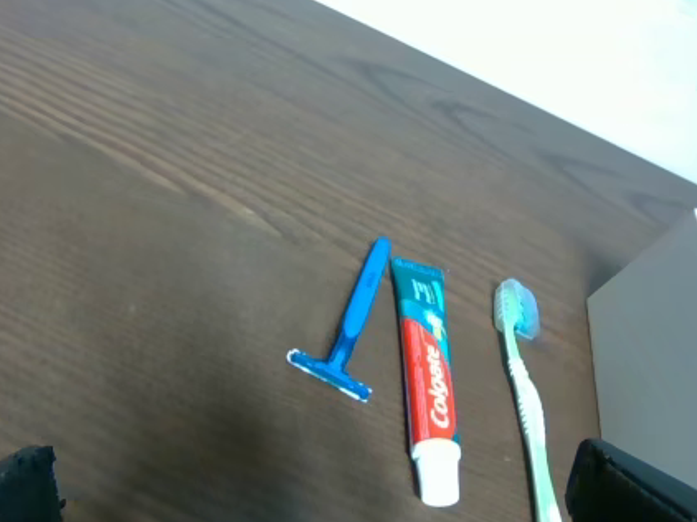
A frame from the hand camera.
Projected onto the approach axis, the distance from the fingertips to the toothbrush comes to 210 millimetres.
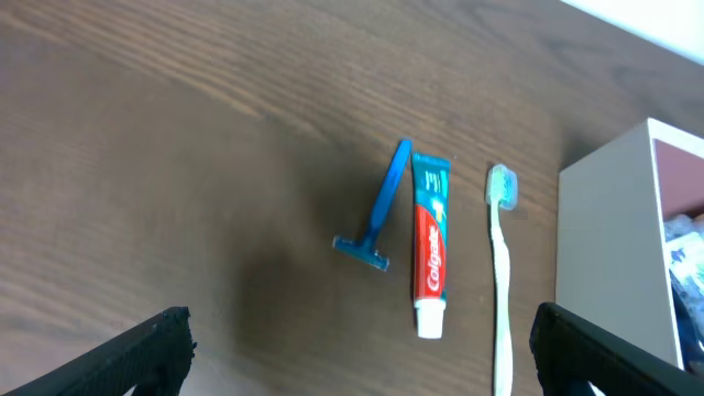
Projected onto the approach axis, the distance from the fingertips to the toothbrush comes to 209 millimetres.
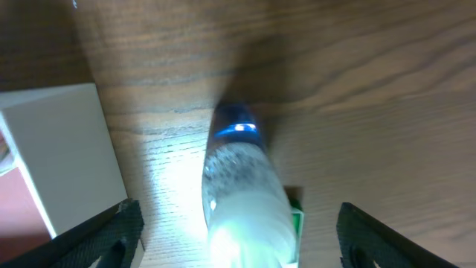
Projected onto the approach axis, the distance from the fingertips to the bottle comes to 7 millimetres.
